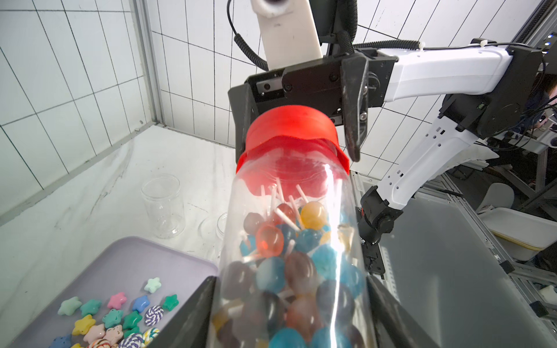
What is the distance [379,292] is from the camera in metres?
0.081

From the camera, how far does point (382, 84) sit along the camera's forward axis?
0.805 feet

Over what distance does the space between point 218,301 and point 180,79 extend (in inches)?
30.71

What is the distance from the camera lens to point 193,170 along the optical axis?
22.75 inches

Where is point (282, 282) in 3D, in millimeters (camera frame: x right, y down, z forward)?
(-2, 33, 64)

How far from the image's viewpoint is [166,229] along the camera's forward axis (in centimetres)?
40.1

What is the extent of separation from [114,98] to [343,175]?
72.2 cm

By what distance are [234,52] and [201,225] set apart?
0.494 meters

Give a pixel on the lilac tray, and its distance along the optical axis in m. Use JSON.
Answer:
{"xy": [114, 271], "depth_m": 0.344}

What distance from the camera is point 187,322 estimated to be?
2.64 inches

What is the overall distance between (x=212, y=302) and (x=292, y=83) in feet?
0.511

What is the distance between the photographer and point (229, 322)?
2.47 inches

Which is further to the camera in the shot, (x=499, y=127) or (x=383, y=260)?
(x=383, y=260)

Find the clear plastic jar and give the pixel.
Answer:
[289, 241]

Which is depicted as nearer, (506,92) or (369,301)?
(369,301)

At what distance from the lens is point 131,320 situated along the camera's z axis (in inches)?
11.59

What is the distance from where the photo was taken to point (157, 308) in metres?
0.320

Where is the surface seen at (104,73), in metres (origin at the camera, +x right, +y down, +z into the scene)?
(-0.479, -0.247, 0.507)
